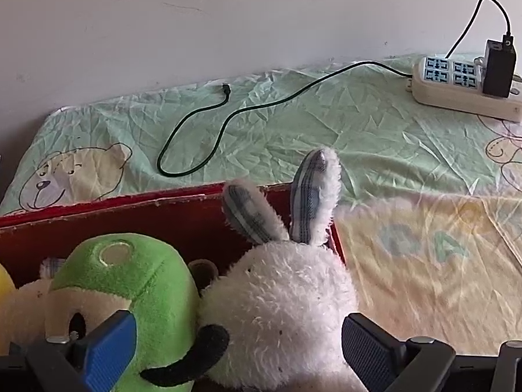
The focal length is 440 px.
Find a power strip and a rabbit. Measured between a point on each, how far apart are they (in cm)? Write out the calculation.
Power strip: pixel (443, 82), depth ≈ 51.6 cm
Rabbit: pixel (281, 303), depth ≈ 16.6 cm
Difference in the image plane ≈ 32.5 cm
Depth difference = 51.6 - 16.6 = 35.0 cm
Straight-line distance = sqrt(difference in the image plane^2 + depth difference^2) = sqrt(32.5^2 + 35.0^2) = 47.8 cm
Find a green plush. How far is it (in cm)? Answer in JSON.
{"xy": [139, 274], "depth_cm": 17.2}
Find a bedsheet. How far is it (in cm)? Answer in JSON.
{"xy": [482, 232], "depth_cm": 37.8}
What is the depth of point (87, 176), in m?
0.510
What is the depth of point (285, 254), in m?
0.184
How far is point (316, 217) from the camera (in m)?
0.198
